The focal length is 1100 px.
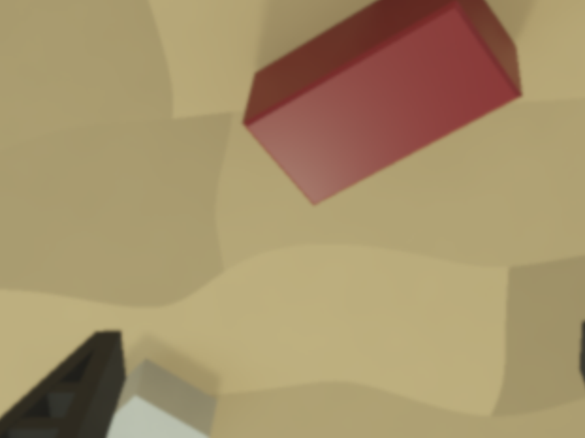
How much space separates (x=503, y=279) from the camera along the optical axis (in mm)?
312

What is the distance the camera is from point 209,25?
0.271 m

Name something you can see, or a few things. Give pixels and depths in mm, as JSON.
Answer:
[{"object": "block", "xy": [384, 83], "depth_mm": 247}]

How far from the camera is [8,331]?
13.54 inches

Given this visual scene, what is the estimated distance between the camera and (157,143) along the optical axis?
29.4 cm

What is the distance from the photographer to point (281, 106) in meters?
0.253

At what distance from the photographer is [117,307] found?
1.092 feet
